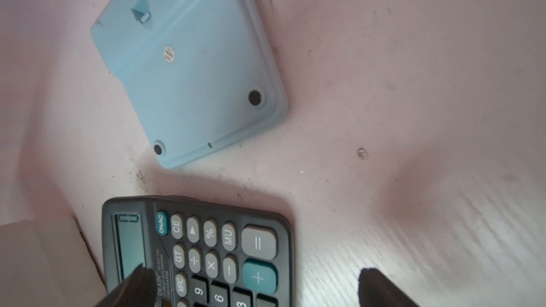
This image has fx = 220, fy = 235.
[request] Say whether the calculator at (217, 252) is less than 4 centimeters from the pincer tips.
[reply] no
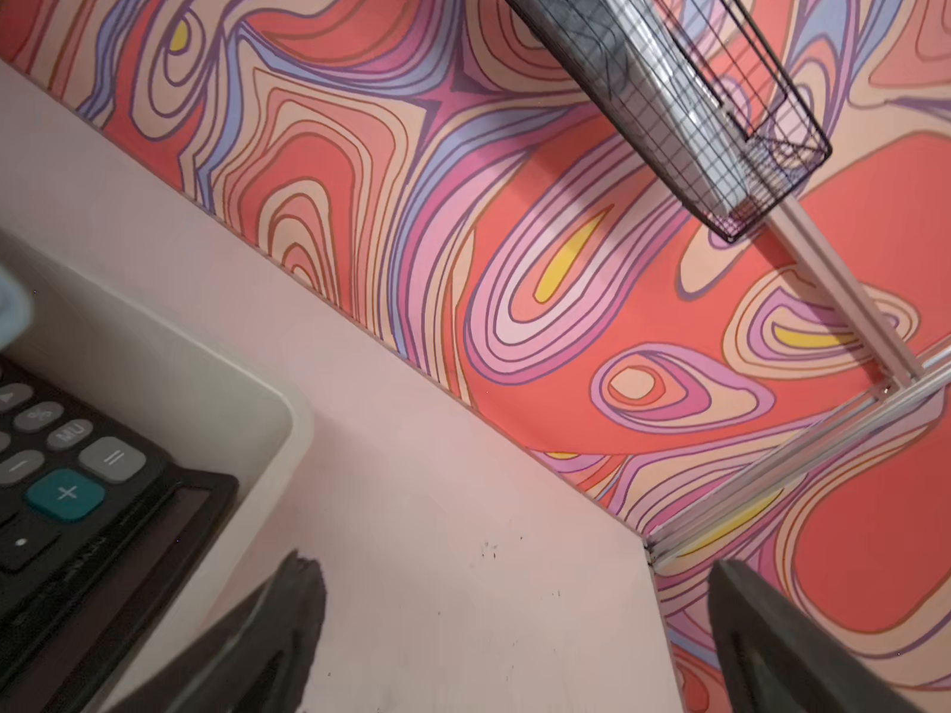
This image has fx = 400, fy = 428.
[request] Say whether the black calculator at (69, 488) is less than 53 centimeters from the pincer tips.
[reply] yes
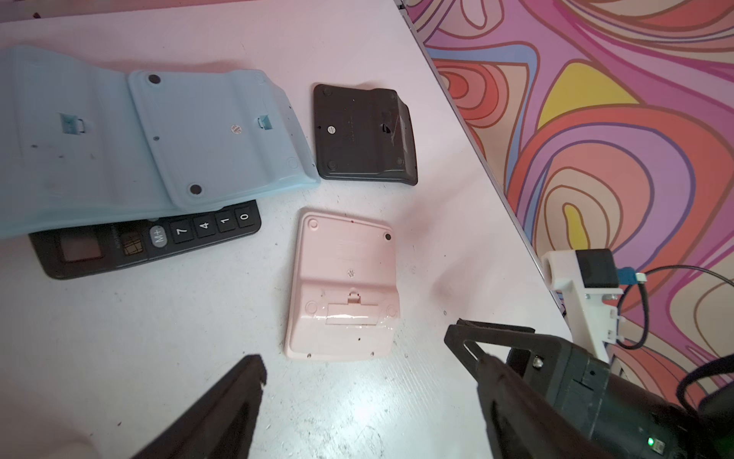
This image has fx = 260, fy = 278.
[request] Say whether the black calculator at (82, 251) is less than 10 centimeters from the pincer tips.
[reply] no
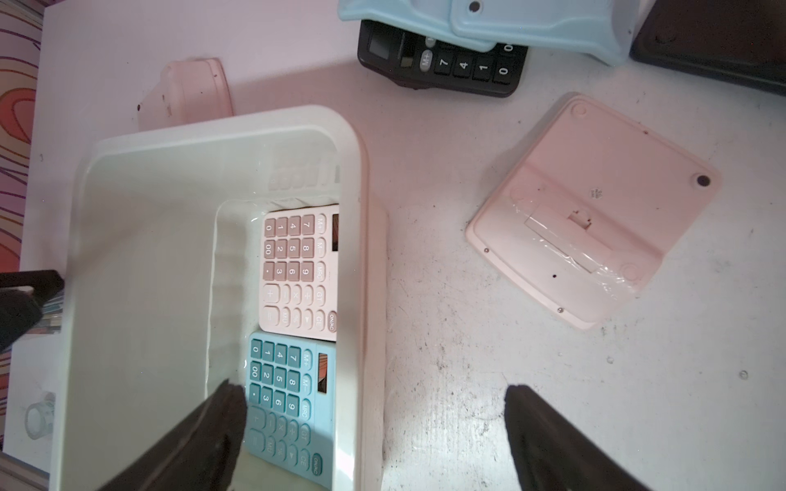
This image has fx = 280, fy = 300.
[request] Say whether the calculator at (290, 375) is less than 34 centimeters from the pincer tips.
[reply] yes
